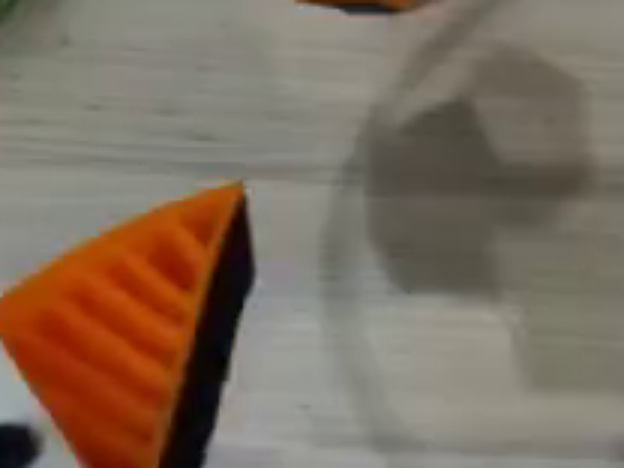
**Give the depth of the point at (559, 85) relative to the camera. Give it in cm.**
35.0cm

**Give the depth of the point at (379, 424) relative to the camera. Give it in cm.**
38.1cm

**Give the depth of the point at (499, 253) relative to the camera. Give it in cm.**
36.3cm

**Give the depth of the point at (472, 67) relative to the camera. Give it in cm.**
35.5cm

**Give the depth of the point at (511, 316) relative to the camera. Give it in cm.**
36.5cm

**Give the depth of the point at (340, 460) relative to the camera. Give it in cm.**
38.5cm

